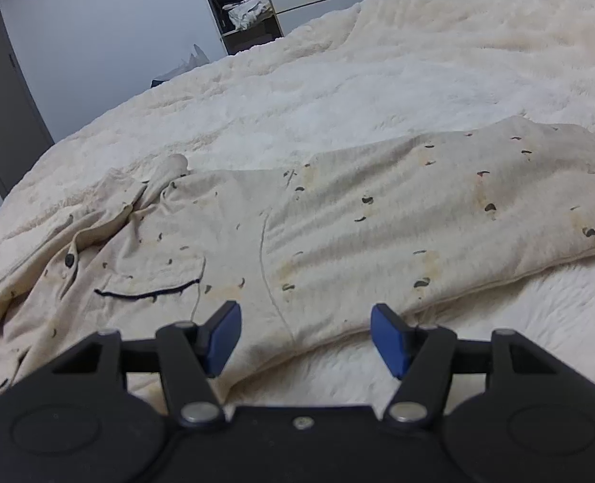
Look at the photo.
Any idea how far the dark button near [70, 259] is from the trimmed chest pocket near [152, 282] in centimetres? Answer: 12.4 cm
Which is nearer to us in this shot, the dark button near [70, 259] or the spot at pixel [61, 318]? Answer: the spot at pixel [61, 318]
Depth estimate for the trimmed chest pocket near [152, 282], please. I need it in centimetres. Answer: 26.1 cm
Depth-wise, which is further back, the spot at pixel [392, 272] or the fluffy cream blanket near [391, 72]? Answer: the fluffy cream blanket near [391, 72]
